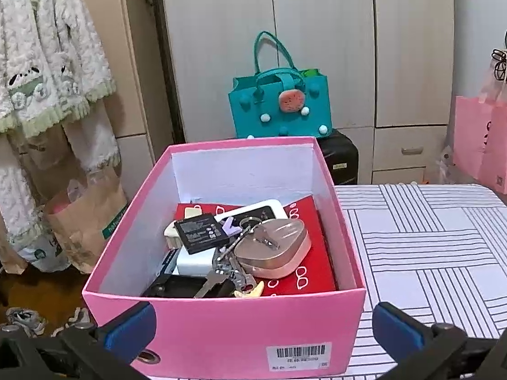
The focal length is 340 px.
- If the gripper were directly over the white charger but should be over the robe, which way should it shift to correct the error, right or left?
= left
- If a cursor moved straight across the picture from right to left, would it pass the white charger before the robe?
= yes
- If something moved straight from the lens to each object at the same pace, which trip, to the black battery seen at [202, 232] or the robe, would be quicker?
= the black battery
